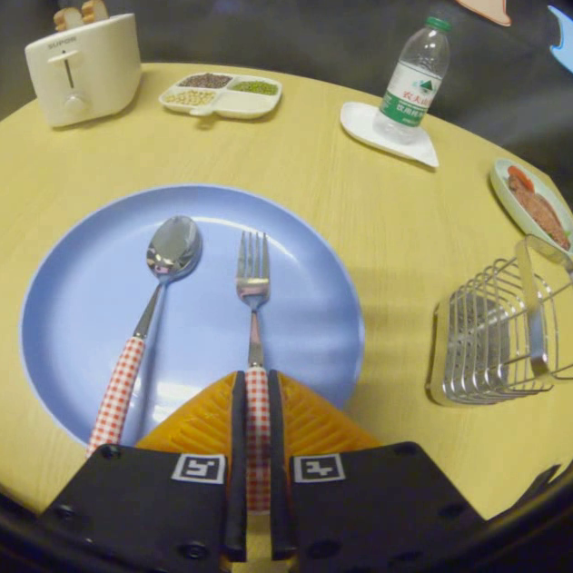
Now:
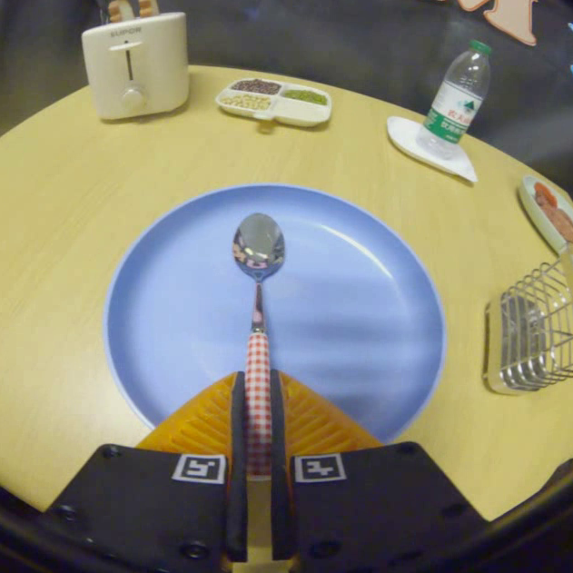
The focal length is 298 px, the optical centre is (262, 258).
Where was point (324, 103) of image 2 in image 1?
[273, 93]
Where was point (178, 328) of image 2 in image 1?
[94, 332]
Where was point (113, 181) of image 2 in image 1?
[54, 189]
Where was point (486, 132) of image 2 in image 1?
[455, 113]
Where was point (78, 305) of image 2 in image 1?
[20, 311]
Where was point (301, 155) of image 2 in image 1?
[237, 149]
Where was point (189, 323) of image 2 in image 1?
[104, 327]
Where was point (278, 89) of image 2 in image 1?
[227, 82]
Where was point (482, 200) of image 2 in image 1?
[444, 186]
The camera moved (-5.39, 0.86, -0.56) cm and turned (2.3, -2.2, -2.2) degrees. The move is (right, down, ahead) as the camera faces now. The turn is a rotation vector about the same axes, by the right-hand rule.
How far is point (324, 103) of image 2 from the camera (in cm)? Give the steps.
In image 1: (273, 93)
Lens distortion: too large to triangulate
Depth by eye ≈ 38.1 cm
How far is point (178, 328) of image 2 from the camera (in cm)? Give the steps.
In image 1: (94, 332)
Lens distortion: too large to triangulate
Depth by eye ≈ 17.7 cm
